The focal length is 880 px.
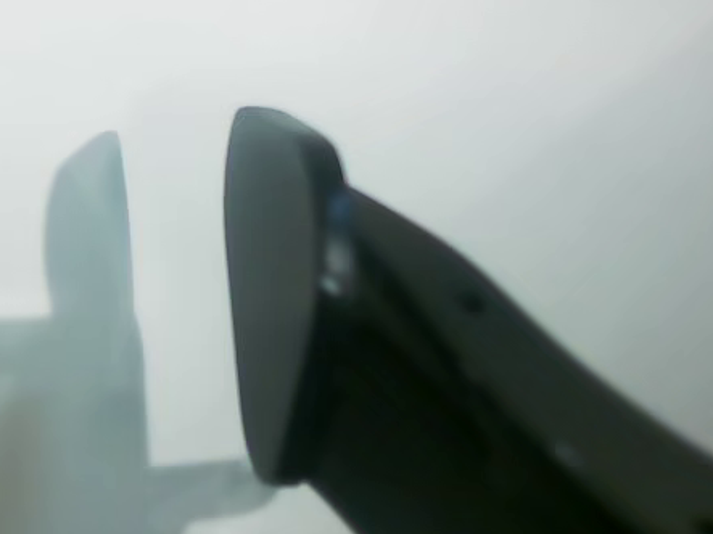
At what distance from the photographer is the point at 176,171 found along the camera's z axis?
0.159 metres

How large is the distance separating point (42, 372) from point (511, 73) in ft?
0.378

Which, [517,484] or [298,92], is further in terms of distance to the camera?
[298,92]

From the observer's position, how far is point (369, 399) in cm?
8.2

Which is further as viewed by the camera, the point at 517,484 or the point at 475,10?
the point at 475,10

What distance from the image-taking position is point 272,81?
16.5 cm

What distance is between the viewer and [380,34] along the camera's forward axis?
17.5 centimetres

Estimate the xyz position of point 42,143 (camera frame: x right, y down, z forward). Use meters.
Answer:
(-0.053, -0.021, 0.143)

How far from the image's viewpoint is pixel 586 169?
0.715 feet

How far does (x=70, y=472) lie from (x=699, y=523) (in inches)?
5.23

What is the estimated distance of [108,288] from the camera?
0.159 meters

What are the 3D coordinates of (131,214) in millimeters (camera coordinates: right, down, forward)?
(-41, -10, 157)

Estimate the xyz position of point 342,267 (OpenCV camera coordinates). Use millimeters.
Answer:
(-2, 0, 82)

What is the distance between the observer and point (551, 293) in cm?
22.3

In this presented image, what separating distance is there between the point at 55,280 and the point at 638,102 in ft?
0.461

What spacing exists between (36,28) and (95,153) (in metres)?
0.024

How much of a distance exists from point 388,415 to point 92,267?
92mm

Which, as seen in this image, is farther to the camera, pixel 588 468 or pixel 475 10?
pixel 475 10

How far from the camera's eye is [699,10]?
8.74 inches

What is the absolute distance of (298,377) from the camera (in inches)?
3.39

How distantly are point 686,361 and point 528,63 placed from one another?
0.101 m
